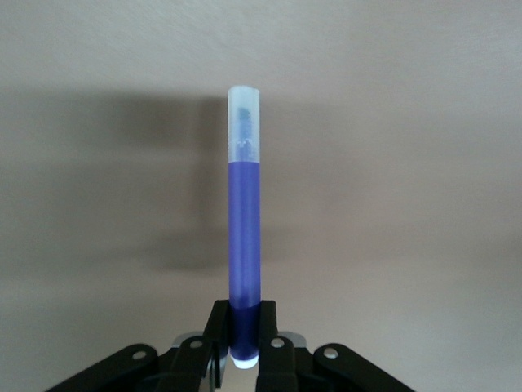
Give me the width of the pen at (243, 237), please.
0.6 inches
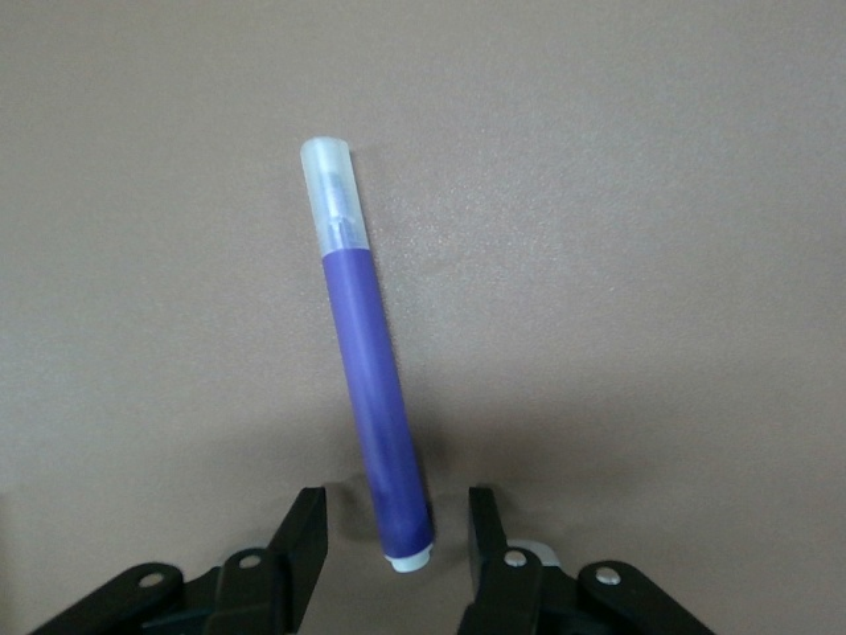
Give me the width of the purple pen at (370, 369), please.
0.6 inches
